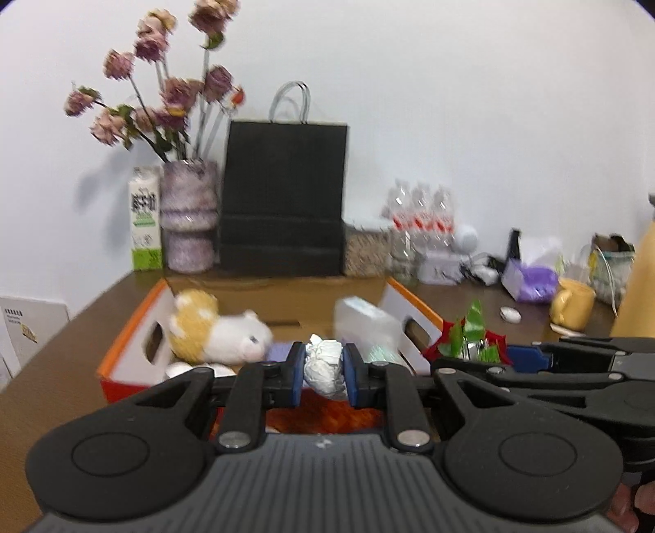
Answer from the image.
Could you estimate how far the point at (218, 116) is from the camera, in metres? 0.623 m
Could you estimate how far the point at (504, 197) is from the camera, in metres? 0.784 m
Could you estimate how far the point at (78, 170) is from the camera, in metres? 0.611 m
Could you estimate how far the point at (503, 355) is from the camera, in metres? 0.169 m
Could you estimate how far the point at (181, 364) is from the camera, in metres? 0.310 m
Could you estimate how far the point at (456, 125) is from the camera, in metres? 0.703 m
